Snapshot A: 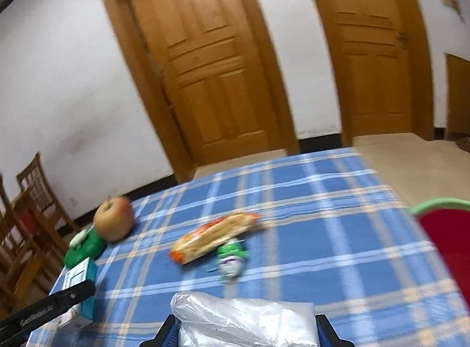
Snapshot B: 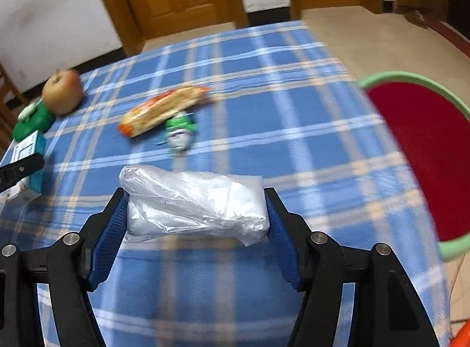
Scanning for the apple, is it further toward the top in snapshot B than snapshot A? Yes
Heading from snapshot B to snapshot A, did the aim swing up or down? Up
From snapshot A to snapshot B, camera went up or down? Down
